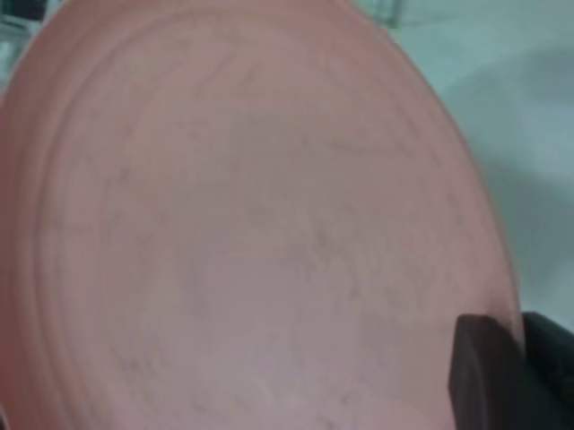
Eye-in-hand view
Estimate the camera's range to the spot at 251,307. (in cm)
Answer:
Roughly 17.3 centimeters
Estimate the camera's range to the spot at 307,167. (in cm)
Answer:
Roughly 15.8 centimeters
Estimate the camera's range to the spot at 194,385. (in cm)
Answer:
Roughly 18.6 centimeters
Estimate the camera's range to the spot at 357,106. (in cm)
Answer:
Roughly 14.6 centimeters
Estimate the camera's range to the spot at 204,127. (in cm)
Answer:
Roughly 17.6 centimeters
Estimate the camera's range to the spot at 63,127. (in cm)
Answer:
Roughly 20.4 centimeters
